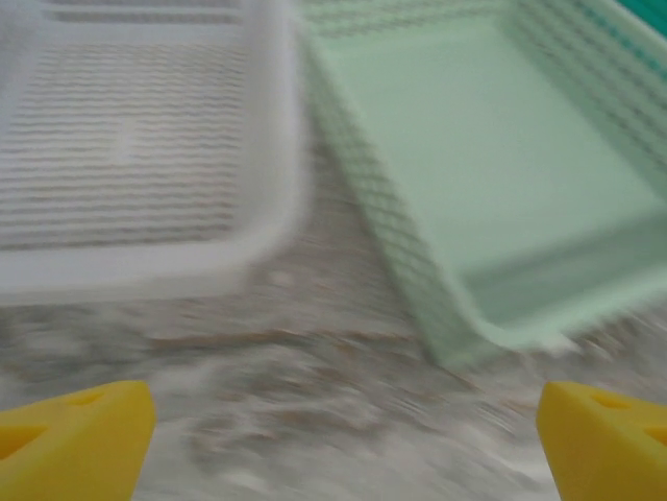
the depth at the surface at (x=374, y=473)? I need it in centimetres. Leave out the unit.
21.1
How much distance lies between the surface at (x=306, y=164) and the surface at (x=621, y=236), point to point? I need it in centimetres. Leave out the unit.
24.2
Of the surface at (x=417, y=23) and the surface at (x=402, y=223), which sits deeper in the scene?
surface at (x=417, y=23)
